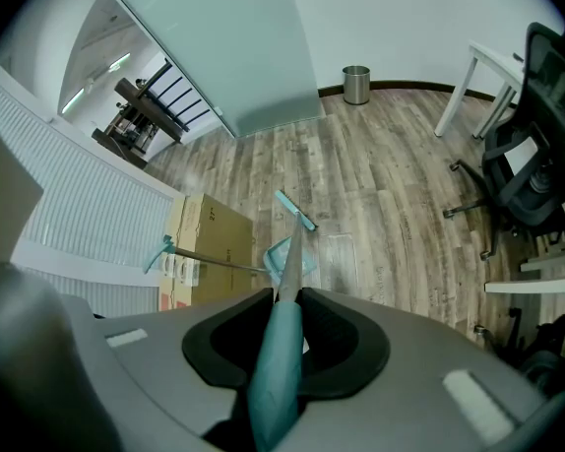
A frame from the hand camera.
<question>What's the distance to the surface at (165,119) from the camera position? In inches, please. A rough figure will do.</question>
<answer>56 inches</answer>
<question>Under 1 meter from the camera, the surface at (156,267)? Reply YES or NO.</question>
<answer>YES</answer>
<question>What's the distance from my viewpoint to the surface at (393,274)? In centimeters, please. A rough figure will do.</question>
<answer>66 centimeters</answer>
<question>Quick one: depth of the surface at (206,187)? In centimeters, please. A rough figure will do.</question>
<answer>130 centimeters</answer>
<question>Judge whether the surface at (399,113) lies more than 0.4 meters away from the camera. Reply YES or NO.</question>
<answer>YES</answer>
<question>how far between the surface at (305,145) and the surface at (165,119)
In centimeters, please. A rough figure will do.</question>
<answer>199 centimeters</answer>
